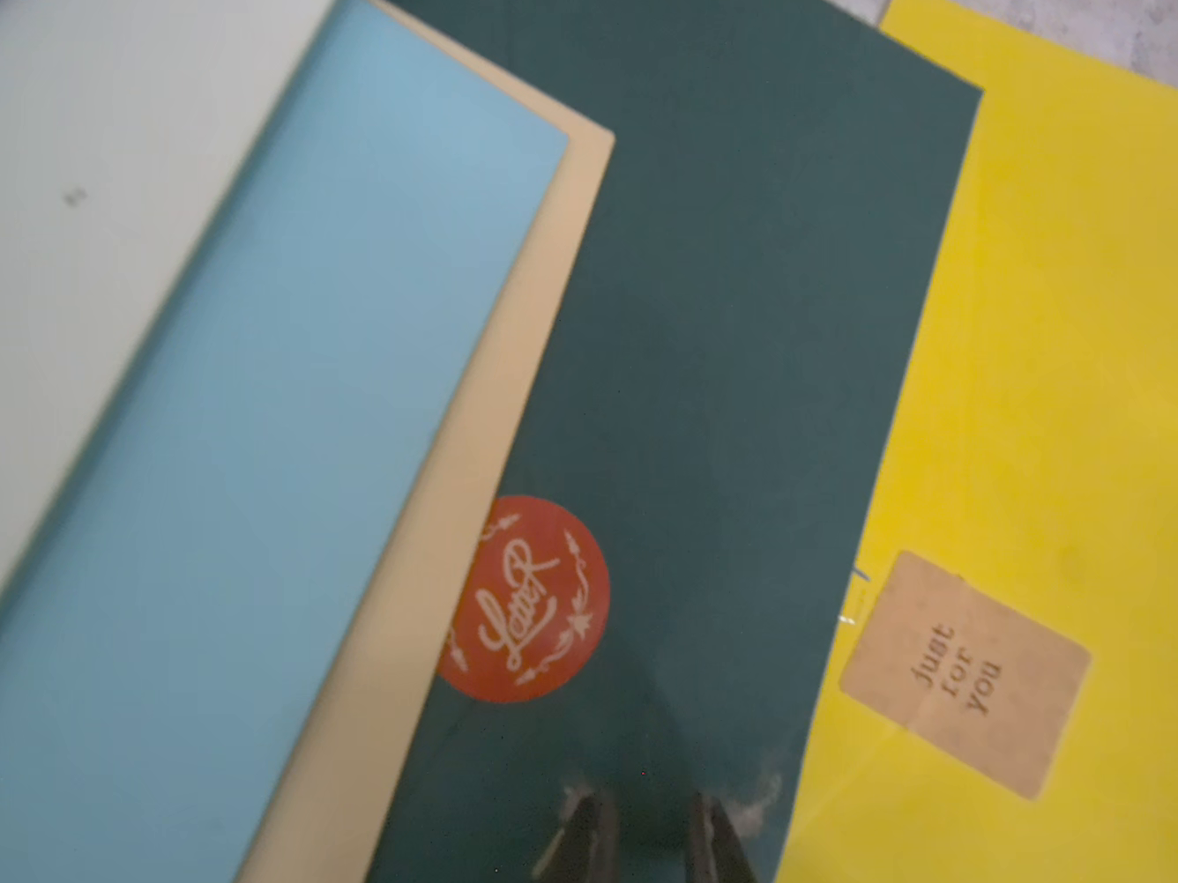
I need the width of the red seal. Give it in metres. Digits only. 0.023
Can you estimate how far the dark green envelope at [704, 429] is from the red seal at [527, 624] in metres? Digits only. 0.042
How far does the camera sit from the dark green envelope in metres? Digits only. 0.103
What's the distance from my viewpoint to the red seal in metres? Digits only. 0.094
